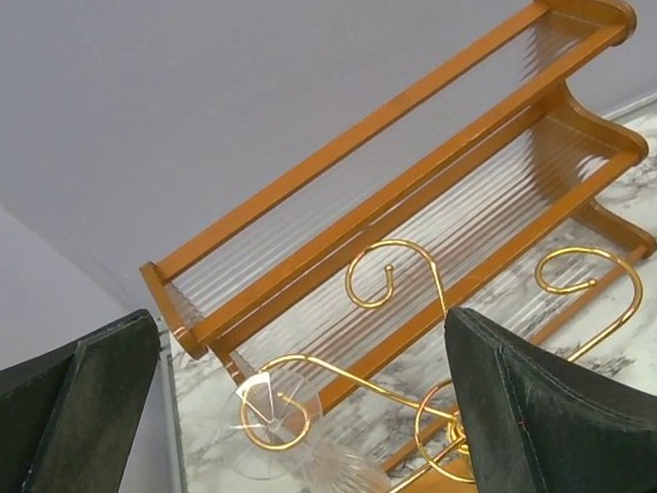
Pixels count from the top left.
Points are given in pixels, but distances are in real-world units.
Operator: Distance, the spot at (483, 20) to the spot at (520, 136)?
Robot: About 6.0 in apart.
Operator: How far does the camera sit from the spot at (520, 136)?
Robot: Its depth is about 24.5 in.
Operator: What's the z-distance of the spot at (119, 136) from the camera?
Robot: Around 22.9 in.
